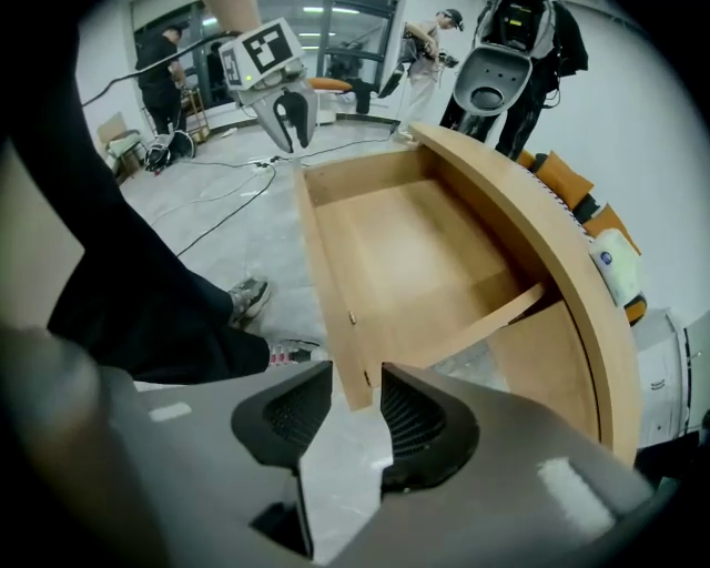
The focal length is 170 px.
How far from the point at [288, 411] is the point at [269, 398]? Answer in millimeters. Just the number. 15
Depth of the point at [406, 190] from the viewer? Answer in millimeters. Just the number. 302
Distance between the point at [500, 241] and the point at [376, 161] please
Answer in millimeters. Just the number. 264
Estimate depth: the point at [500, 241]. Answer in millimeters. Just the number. 230
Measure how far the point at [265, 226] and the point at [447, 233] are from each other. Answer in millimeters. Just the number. 690
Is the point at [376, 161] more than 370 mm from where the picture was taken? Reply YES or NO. NO
